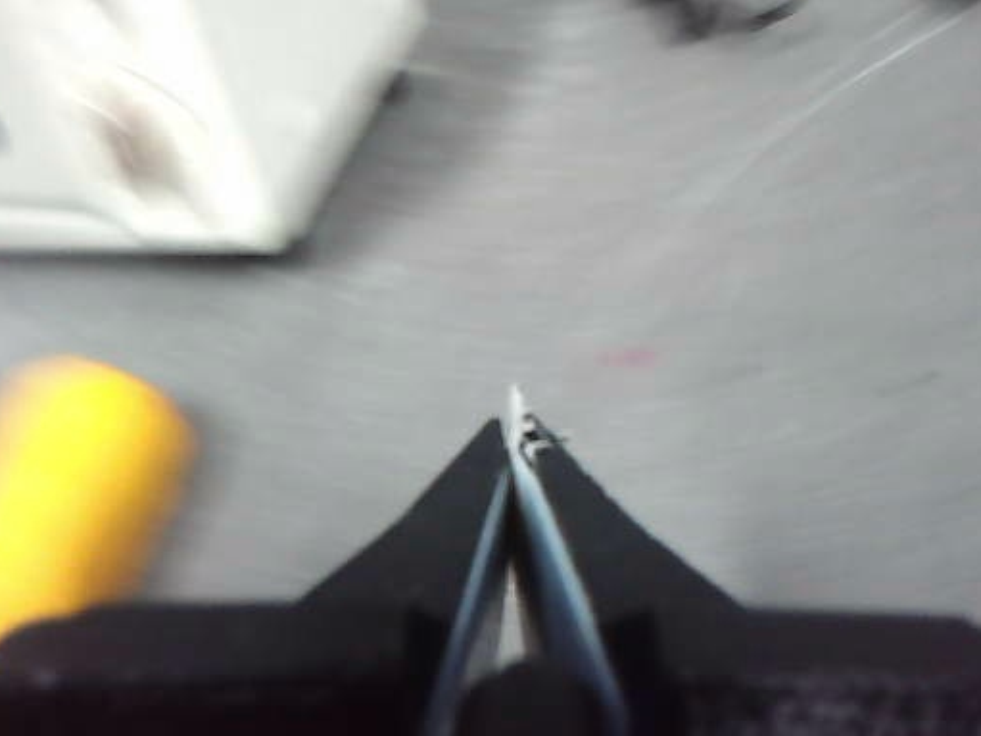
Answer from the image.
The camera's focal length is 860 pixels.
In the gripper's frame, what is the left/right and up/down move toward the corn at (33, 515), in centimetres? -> Left 13.1 cm; down 7.6 cm.
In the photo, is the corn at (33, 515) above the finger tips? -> No.
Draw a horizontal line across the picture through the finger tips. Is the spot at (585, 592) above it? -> No.
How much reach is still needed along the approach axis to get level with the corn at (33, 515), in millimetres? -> Roughly 82 mm.
